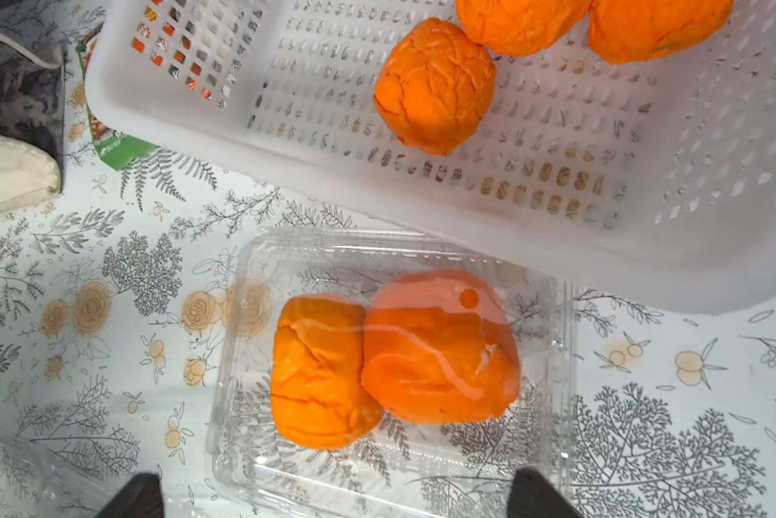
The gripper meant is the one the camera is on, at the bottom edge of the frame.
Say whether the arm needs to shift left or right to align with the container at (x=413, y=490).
From what I can see, right.
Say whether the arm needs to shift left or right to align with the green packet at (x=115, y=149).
From what I can see, left.
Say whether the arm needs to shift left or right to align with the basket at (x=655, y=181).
From what I can see, right.
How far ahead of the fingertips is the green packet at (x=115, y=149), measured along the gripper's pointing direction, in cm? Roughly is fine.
Something like 33 cm.
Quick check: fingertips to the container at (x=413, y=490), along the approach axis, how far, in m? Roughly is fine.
Still 0.11 m.
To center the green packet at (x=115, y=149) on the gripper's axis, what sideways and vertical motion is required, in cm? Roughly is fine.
Go 19 cm left and 3 cm down.
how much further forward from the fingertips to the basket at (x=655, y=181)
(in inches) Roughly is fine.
7 in ahead.
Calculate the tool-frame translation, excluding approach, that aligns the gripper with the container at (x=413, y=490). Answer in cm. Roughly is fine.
It's 5 cm right and 15 cm down in the gripper's frame.
